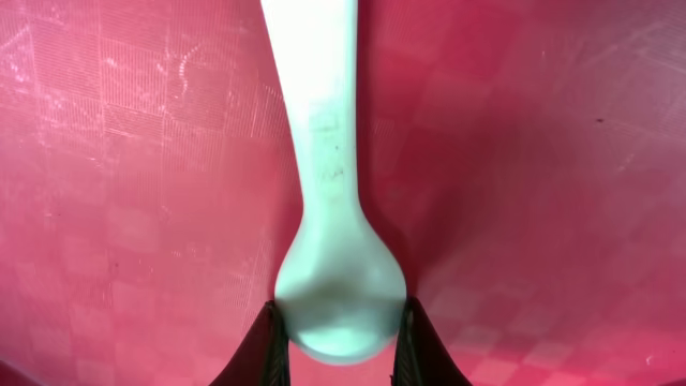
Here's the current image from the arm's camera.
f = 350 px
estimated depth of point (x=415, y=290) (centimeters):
9.5
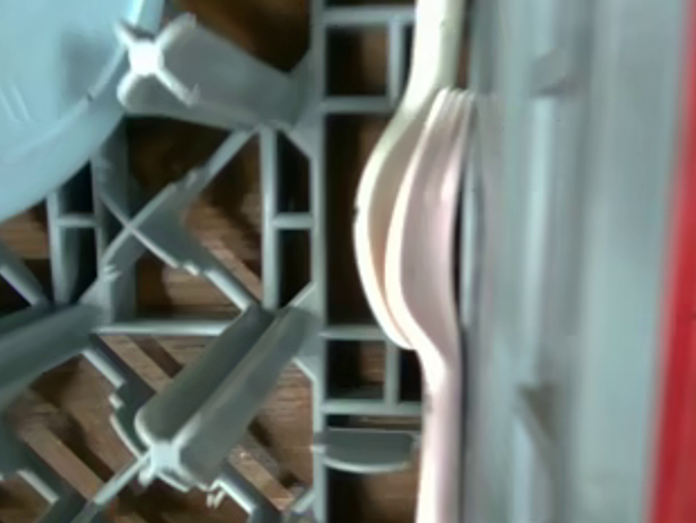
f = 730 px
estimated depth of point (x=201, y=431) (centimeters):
10.8
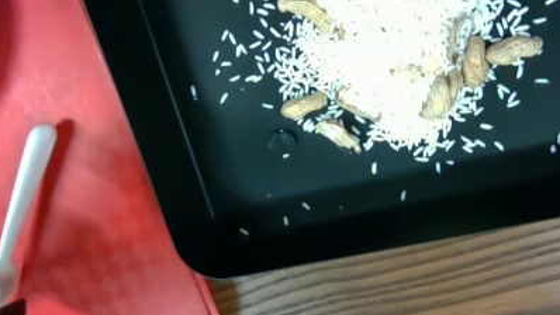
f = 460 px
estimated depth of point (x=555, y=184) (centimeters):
23.8
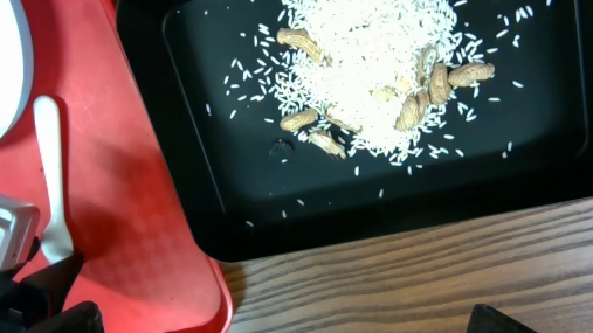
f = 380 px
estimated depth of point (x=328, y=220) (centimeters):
27.3
